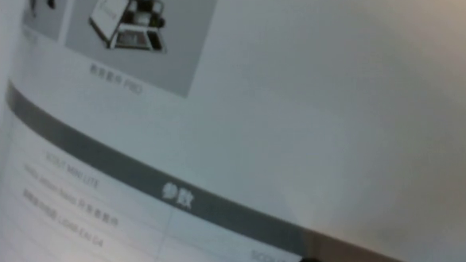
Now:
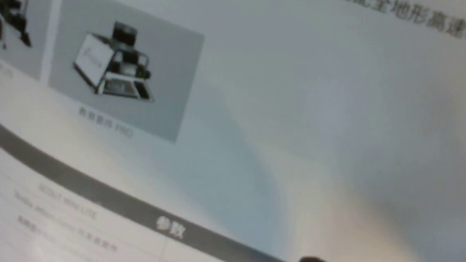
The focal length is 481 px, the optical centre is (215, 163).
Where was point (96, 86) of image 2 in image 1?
[109, 40]
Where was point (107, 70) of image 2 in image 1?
[121, 21]
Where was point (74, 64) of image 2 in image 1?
[90, 19]
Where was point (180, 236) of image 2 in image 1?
[187, 205]
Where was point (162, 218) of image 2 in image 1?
[169, 185]
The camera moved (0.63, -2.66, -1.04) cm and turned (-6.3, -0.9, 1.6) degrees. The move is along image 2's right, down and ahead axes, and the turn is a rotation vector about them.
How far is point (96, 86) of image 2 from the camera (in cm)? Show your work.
Match in image 1: (109, 40)
Lens distortion: small
With the camera's turn undone = (109, 40) rotated by (6.3, 0.9, -1.6) degrees = (109, -15)
Parallax in y = -15 − 86 = -101 px
Pixels from centre = -15 − 163 = -178 px
Depth = (focal length × move down − pixels from centre × move ahead) / parallax = (481 × (-2.66) − (-178) × (-1.04)) / (-101) = (-1279.46 − 185.12) / (-101) = -1464.58 / (-101) = 14.5 cm
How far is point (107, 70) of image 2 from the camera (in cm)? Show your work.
Match in image 1: (121, 21)
Lens distortion: small
With the camera's turn undone = (121, 21) rotated by (6.3, 0.9, -1.6) degrees = (120, -35)
Parallax in y = -35 − 70 = -105 px
Pixels from centre = -35 − 163 = -198 px
Depth = (focal length × move down − pixels from centre × move ahead) / parallax = (481 × (-2.66) − (-198) × (-1.04)) / (-105) = (-1279.46 − 205.92) / (-105) = -1485.38 / (-105) = 14.1 cm
